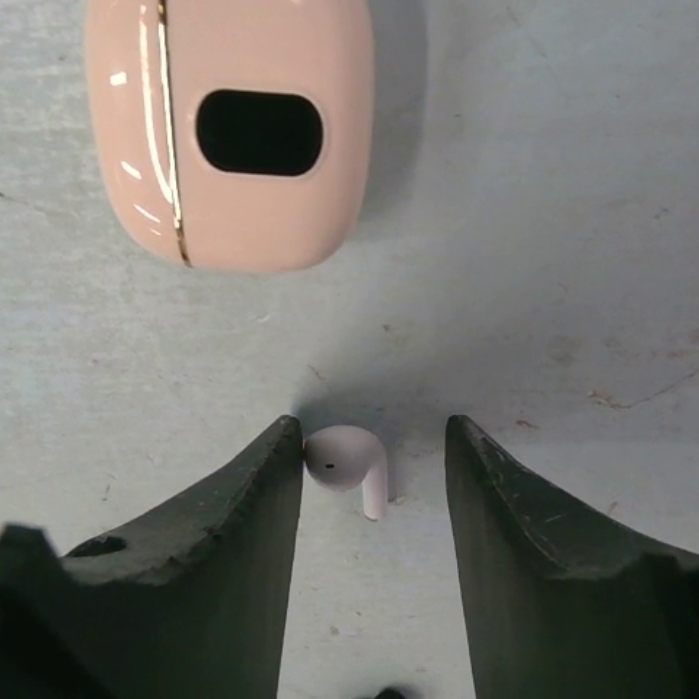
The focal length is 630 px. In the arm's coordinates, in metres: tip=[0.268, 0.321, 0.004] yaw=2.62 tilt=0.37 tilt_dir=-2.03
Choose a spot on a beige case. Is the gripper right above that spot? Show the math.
Beige case: pixel (176, 51)
Going straight down, the gripper lands at: (370, 422)
Error right in the picture ~ -0.025 m
Error up in the picture ~ 0.084 m
Picture right, in the arm's axes = (cos(yaw), sin(yaw)) = (cos(2.62), sin(2.62)) = (-0.867, 0.498)
Picture up, in the arm's axes = (-sin(yaw), cos(yaw)) = (-0.498, -0.867)
Move = error right * picture right + error up * picture up = -0.025 * (-0.867, 0.498) + 0.084 * (-0.498, -0.867) = (-0.020, -0.085) m
Goal = tip + move = (0.268, 0.321) + (-0.020, -0.085) = (0.248, 0.236) m
Length of the move = sqrt((-0.020)**2 + (-0.085)**2) = 0.087 m
Lined up (within 0.02 m)? 0.087 >= 0.02, so no
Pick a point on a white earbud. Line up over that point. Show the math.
White earbud: pixel (344, 450)
Going straight down, the gripper lands at: (370, 422)
Error right in the picture ~ -0.007 m
Error up in the picture ~ -0.006 m
Picture right, in the arm's axes = (cos(yaw), sin(yaw)) = (cos(2.62), sin(2.62)) = (-0.867, 0.498)
Picture up, in the arm's axes = (-sin(yaw), cos(yaw)) = (-0.498, -0.867)
Move = error right * picture right + error up * picture up = -0.007 * (-0.867, 0.498) + (-0.006) * (-0.498, -0.867) = (0.009, 0.002) m
Goal = tip + move = (0.268, 0.321) + (0.009, 0.002) = (0.277, 0.323) m
Length of the move = sqrt(0.009**2 + 0.002**2) = 0.009 m
Lined up already (within 0.02 m)? 0.009 < 0.02, so yes
